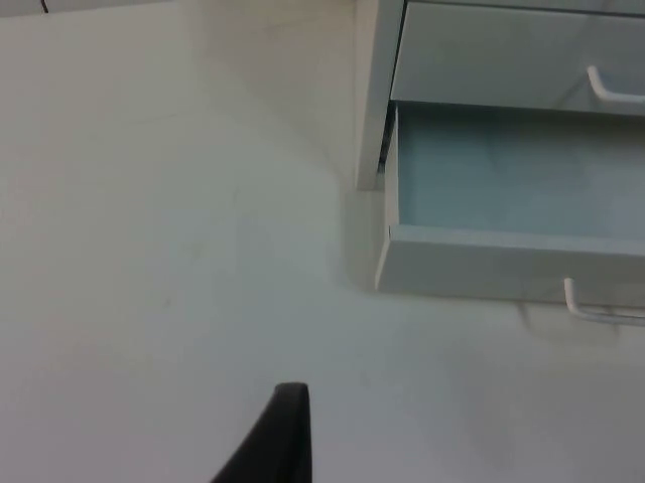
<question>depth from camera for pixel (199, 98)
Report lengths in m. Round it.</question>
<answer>0.56 meters</answer>
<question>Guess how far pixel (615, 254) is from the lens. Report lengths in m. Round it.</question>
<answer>0.38 meters</answer>
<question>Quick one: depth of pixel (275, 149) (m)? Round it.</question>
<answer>0.53 meters</answer>
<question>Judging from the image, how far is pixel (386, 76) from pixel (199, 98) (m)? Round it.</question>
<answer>0.22 meters</answer>
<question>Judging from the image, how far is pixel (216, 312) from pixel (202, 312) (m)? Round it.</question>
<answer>0.01 meters</answer>
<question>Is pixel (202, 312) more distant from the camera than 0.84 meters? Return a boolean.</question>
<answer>False</answer>
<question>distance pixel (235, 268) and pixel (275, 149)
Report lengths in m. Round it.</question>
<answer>0.12 meters</answer>
